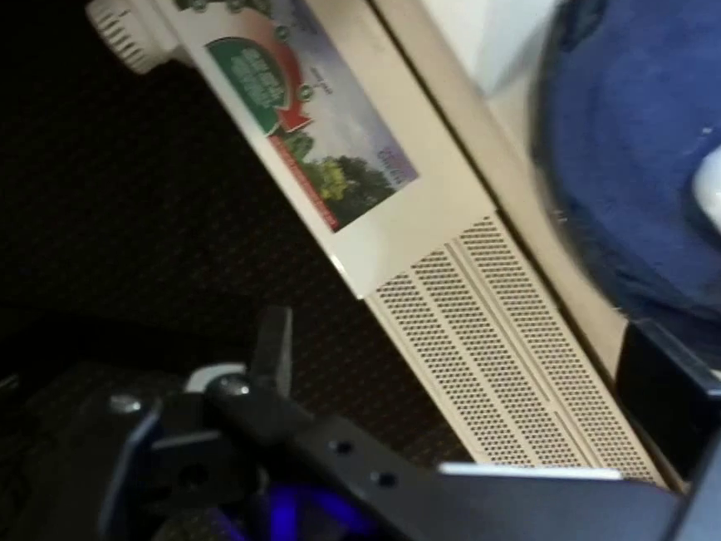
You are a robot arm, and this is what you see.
Relative to the camera, the point at (575, 162) sits at a depth of 27.2 cm.
Looking through the camera, the point at (466, 362) is about 48.0 cm away.
Between the point at (140, 370) and the point at (129, 35), the one that lies farther from the camera is the point at (140, 370).
The distance of the point at (454, 368) from the point at (466, 362) is about 1.0 cm.
When the point at (454, 368) and the point at (532, 500) are compared by distance to the camera, the closer is the point at (532, 500).
The distance from the point at (140, 370) to the point at (532, 500) is 105.1 cm.
The estimated depth of the point at (221, 76) from the camera is 42.2 cm.
